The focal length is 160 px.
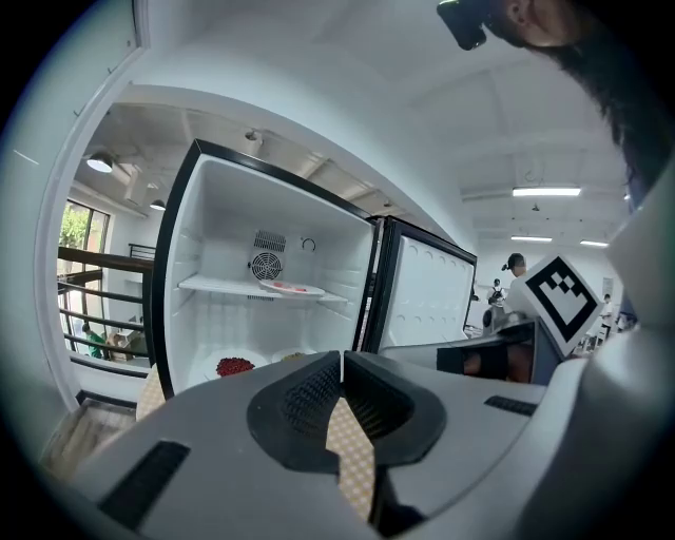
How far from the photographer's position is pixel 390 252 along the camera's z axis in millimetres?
351

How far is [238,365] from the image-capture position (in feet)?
1.026

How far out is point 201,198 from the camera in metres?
0.211

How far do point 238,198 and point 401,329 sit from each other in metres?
0.481

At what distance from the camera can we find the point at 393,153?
1604mm

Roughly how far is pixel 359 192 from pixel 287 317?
3.921m

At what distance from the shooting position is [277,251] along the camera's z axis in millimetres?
450

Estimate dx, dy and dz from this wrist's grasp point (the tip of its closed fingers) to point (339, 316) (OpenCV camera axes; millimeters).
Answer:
(-8, 72, 310)

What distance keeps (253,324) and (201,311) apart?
0.147 m

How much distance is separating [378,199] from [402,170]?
6.630 ft

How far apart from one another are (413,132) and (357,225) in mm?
2675

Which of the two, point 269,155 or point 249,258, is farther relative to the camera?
point 269,155

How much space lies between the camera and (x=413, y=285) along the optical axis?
0.384 meters

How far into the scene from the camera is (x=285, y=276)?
467mm

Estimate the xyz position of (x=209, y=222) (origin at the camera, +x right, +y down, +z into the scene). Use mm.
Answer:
(-314, -118, 315)

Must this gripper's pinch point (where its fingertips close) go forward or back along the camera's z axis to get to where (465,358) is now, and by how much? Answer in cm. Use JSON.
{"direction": "back", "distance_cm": 2.7}

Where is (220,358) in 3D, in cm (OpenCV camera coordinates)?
(-29.4, 21.9, 31.5)

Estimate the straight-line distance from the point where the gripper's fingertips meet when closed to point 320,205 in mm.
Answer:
272

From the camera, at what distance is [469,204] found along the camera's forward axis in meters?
3.158

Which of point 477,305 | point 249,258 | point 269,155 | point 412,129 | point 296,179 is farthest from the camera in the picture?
point 269,155

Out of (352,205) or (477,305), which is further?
(477,305)

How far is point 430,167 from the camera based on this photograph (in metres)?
2.129

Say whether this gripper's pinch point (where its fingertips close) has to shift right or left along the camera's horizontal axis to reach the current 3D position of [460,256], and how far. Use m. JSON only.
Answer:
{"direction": "right", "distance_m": 0.387}

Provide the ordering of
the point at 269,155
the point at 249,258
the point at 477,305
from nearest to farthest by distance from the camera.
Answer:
the point at 249,258
the point at 477,305
the point at 269,155

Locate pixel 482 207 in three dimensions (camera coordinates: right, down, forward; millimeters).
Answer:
(3653, -1621, 3086)

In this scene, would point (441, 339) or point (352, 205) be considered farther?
point (441, 339)

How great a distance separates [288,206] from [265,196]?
5.4 cm
